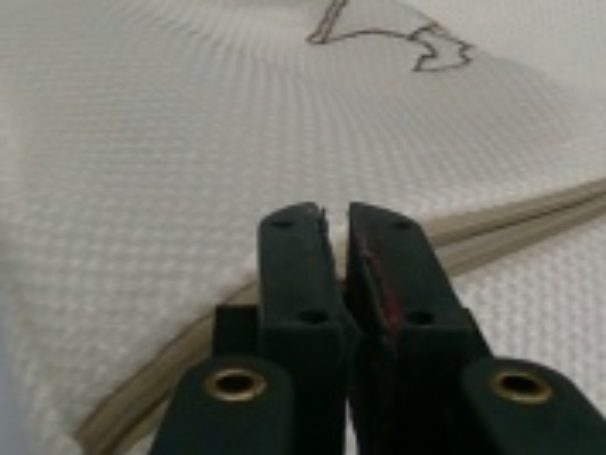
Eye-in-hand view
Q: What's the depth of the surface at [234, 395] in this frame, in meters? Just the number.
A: 0.073
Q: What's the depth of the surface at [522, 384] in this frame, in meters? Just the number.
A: 0.076
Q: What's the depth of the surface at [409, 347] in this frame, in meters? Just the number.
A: 0.080
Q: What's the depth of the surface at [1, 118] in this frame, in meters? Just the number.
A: 0.206
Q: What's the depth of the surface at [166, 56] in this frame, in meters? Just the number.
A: 0.245
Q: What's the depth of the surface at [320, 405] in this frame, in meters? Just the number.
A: 0.081
